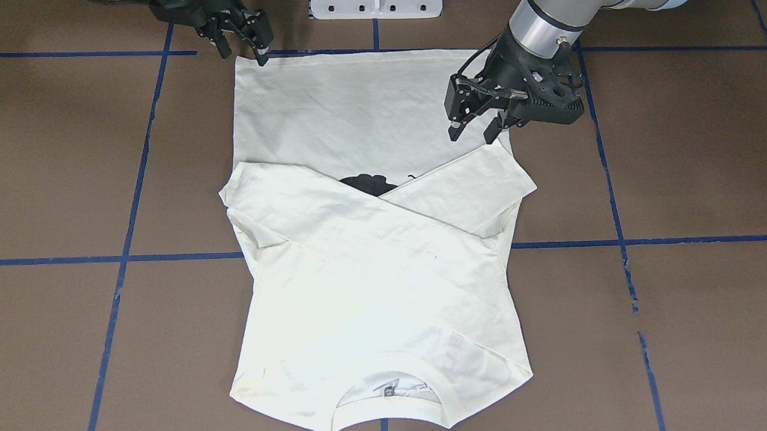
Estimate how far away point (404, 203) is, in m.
0.86
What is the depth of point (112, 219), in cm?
84.0
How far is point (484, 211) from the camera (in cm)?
86.9
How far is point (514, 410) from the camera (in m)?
0.75
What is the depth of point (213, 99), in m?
0.93
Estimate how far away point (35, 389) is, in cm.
72.9
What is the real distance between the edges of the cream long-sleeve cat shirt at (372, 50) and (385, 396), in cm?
61.2
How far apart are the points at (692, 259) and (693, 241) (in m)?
0.04
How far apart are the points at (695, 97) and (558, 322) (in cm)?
52.8
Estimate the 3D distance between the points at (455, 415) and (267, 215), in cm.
42.3
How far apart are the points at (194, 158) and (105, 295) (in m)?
0.25
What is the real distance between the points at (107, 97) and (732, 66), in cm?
118.3
